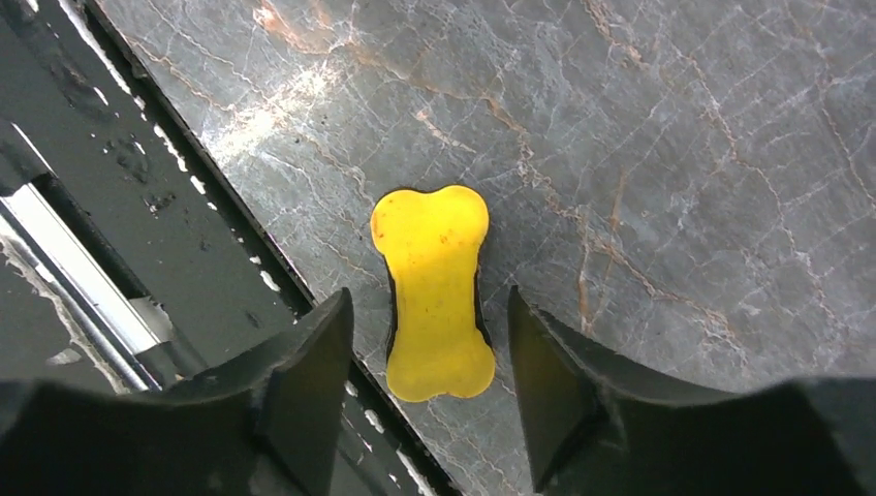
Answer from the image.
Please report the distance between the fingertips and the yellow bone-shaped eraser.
0.006 m.
